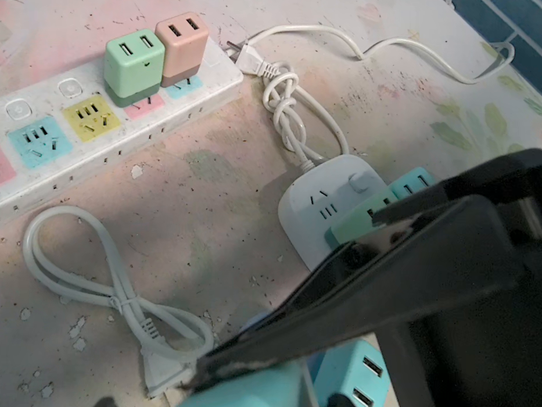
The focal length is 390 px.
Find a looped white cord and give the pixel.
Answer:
(125, 302)

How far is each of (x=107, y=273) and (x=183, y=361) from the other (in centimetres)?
8.0

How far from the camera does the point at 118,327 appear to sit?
0.863 ft

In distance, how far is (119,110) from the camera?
0.977 feet

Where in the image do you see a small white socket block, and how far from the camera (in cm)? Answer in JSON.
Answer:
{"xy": [326, 204], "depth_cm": 33.5}

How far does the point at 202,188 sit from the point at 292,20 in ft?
0.840

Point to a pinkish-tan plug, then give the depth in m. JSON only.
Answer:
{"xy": [182, 45], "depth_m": 0.292}

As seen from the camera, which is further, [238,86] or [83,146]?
[238,86]

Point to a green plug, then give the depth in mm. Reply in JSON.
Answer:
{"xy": [134, 63], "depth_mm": 270}

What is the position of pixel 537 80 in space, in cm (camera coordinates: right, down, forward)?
(39.9, -17.8, 64.6)

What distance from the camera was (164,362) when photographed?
0.249 m

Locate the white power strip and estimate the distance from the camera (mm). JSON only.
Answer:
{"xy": [38, 150], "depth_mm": 260}

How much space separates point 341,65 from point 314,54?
0.034m

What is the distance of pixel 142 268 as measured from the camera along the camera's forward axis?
28.4cm

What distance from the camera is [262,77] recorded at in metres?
0.405

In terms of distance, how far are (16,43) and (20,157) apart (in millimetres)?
137

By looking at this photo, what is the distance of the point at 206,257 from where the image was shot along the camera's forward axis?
30.7 cm

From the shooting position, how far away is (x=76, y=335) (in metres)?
0.251

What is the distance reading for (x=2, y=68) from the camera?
1.004ft

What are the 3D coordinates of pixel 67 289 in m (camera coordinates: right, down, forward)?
(-0.142, 0.056, 0.258)

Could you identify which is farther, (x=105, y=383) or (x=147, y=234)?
(x=147, y=234)

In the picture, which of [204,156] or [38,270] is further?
[204,156]
